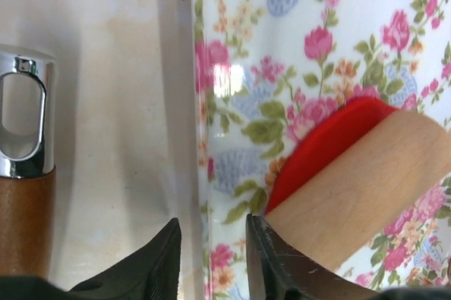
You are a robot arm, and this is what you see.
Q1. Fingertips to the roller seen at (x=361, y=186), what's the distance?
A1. 6.7 cm.

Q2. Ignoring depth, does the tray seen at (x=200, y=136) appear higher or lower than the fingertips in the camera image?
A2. Higher.

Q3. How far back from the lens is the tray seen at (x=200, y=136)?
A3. 14.5 cm.

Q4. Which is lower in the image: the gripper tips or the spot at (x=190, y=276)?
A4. The spot at (x=190, y=276).

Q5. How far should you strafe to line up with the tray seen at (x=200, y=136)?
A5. Left 0.8 cm.

